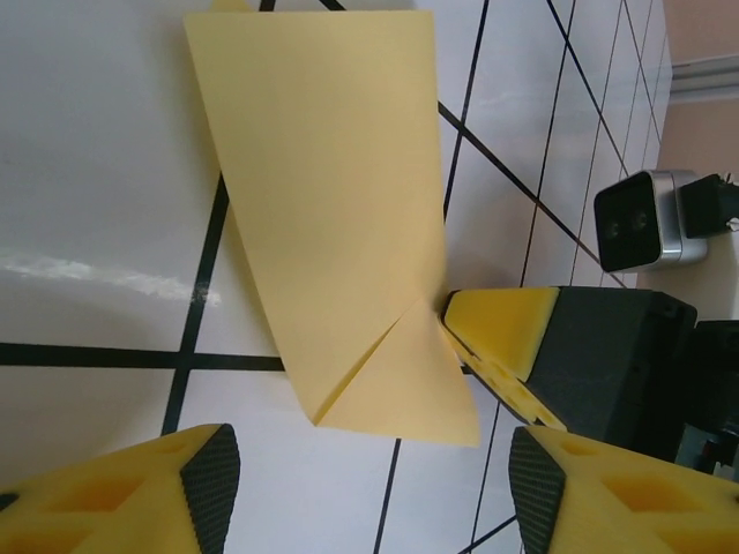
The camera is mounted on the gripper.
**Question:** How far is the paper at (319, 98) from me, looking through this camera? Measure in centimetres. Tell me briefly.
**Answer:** 12 centimeters, roughly.

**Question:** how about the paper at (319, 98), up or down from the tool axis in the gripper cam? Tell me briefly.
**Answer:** Shift up.

